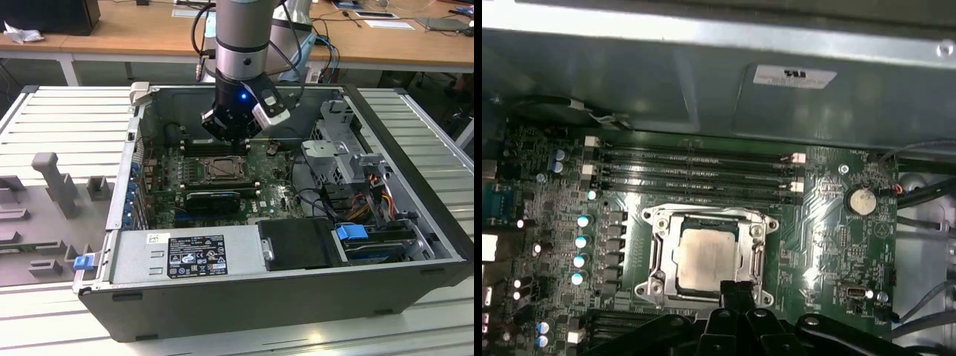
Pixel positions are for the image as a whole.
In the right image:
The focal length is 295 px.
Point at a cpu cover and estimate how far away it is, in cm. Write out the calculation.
Position in the image: (660, 259)
Endpoints: (650, 254), (763, 261)
Size in the image = √((763 - 650)² + (261 - 254)²) = 113 px
Actual size ≈ 8.2 cm
Distance from the camera = focal length × actual size / size in the image = 295 × 8.2 / 113 = 21.4 cm
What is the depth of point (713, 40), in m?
0.076
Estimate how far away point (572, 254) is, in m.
0.217
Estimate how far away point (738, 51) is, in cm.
7.9
